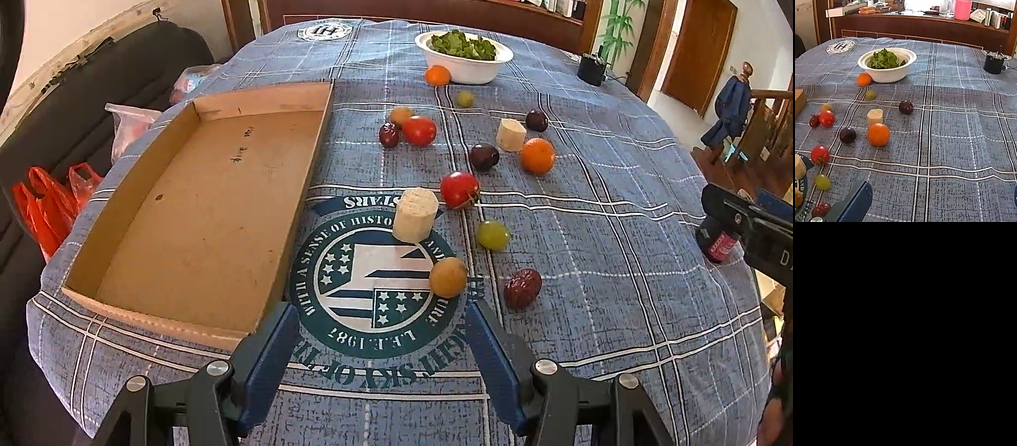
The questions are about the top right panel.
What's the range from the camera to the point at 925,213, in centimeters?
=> 20.3 centimeters
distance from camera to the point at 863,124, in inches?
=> 13.4 inches
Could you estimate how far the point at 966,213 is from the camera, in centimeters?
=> 19.6 centimeters
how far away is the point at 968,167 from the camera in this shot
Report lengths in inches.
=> 10.0 inches
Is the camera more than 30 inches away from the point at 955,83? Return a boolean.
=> False
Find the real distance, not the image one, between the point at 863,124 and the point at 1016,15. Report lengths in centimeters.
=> 77.5 centimeters
